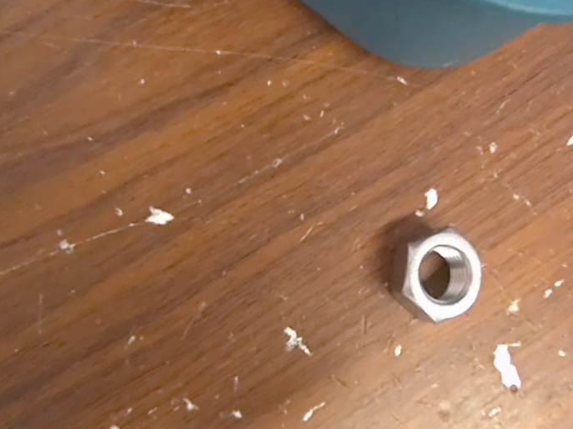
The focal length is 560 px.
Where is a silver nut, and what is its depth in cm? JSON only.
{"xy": [436, 284], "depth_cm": 17.1}
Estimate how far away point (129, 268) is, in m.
0.150
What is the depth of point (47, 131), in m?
0.145
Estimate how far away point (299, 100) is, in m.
0.162
